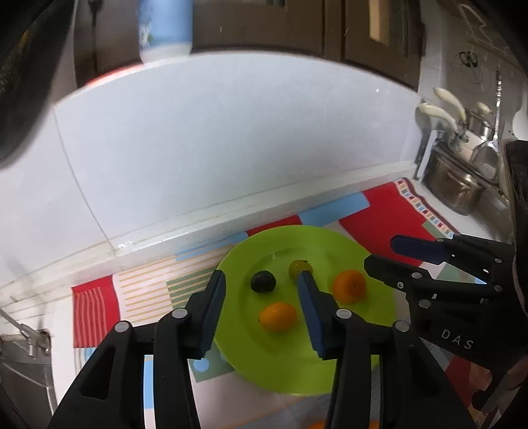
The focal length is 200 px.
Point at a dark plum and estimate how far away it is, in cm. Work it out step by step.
Position in the image: (263, 281)
Edges: (250, 281), (276, 281)
Size in pixels = 276 - 250 = 26 px
True size ≈ 2.9 cm
Depth = focal length · true size / size in pixels = 200 · 2.9 / 26 = 22.3 cm
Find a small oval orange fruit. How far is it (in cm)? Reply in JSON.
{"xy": [277, 315], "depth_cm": 18.1}
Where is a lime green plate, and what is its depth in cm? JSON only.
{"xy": [297, 366], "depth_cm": 15.9}
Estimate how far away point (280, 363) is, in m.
0.162
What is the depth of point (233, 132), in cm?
20.8
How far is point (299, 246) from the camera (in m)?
0.270
